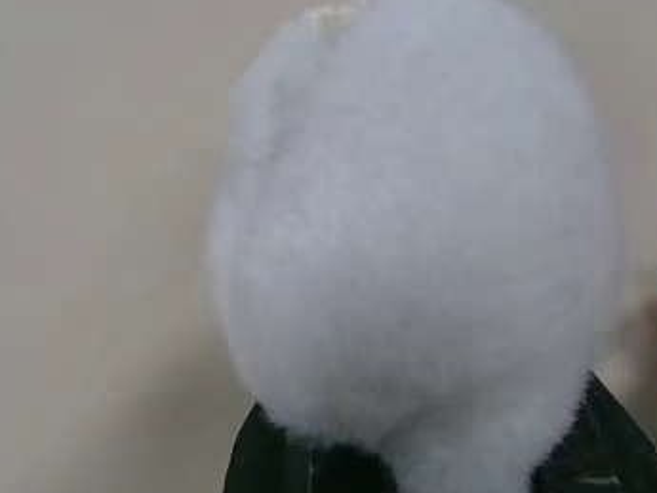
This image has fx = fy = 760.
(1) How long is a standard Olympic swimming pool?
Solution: A standard Olympic swimming pool is 50 metres long.
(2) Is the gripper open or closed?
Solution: Open, at least partly
(3) How far away from the viewer does the white fluffy ball located at (408, 204) sit? I need it in m. Tell me briefly.
Solution: 0.059m.
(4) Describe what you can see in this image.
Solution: A fuzzy white rounded object fills much of the view, with dark gripper parts below it at the bottom edge. The background is a plain, blurry beige surface, with a darker blurred patch at the right edge.
(5) Along the viewing direction, how far away is the surface at (286, 145)? I need it in m. Tell me briefly.
Solution: 0.067m, roughly.
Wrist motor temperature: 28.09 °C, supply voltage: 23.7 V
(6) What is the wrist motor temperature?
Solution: The wrist motor temperature is 28.09 °C.
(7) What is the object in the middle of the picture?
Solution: It is a soft, fuzzy white object with a rounded shape.
(8) How distant is the white fluffy ball located at (408, 204) from the surface at (438, 457)? I need it in m. Answer in a sentence.
Solution: It's about 0.022m.
